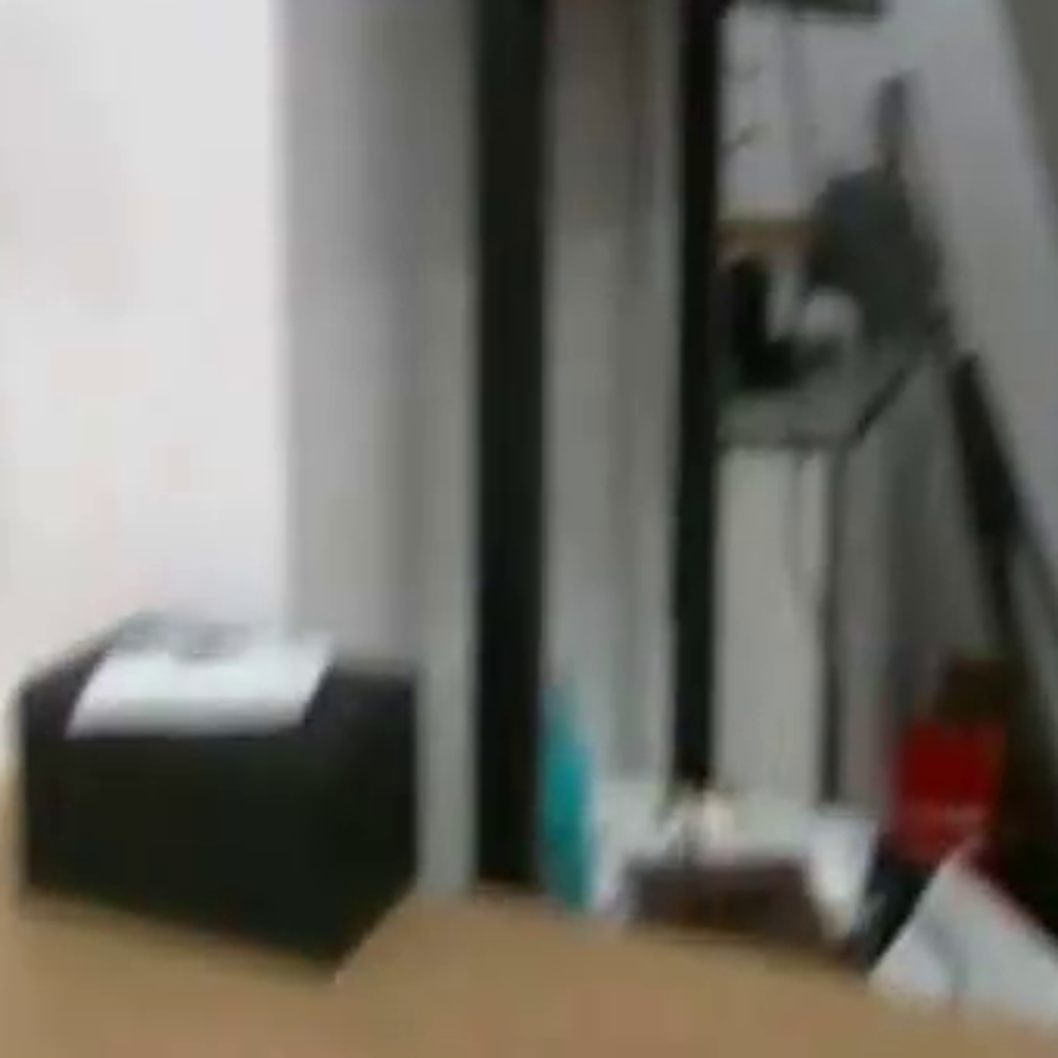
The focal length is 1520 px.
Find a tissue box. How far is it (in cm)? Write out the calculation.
Location: (219, 779)
Opposite edges: (12, 726), (414, 824)
Span in pixels = sqrt((414 - 12)**2 + (824 - 726)**2) = 414 px
Actual span ~ 22.4 cm
Depth = focal length * actual span / span in pixels = 1520 * 22.4 / 414 = 82.2 cm
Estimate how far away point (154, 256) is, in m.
0.927
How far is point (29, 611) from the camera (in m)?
0.997
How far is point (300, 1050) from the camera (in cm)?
70.9
